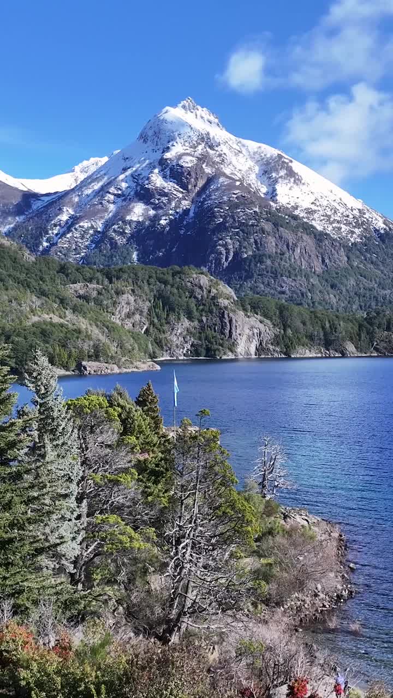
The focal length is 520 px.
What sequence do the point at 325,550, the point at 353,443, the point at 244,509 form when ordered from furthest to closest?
1. the point at 353,443
2. the point at 325,550
3. the point at 244,509

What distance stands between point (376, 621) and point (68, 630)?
2078 centimetres

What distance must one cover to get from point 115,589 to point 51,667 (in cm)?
1372

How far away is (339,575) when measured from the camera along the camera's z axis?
36.7m

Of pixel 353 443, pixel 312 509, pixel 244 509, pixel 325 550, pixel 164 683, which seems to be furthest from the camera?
pixel 353 443

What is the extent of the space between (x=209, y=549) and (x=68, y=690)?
1497cm

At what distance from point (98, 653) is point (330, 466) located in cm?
5366

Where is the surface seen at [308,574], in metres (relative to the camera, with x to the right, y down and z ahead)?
(7.40, 14.97, 34.47)

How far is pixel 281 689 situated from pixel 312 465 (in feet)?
161

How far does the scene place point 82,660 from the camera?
1339 centimetres

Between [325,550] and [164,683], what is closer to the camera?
[164,683]

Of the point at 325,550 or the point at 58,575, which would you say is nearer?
the point at 58,575

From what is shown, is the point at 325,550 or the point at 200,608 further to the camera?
the point at 325,550

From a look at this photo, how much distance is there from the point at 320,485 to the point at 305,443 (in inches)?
793

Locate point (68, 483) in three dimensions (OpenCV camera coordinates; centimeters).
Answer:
(-617, 652, 2506)

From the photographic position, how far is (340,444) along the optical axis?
74.7 m

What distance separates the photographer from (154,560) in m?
28.6

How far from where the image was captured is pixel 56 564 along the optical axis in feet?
78.2

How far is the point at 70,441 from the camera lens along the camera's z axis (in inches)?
1038

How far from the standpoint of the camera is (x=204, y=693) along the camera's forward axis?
11.1 metres

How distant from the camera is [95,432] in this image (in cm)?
3078

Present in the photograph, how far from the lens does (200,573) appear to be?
2344 centimetres

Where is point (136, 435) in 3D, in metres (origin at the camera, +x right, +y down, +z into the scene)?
(-4.49, 6.50, 39.03)
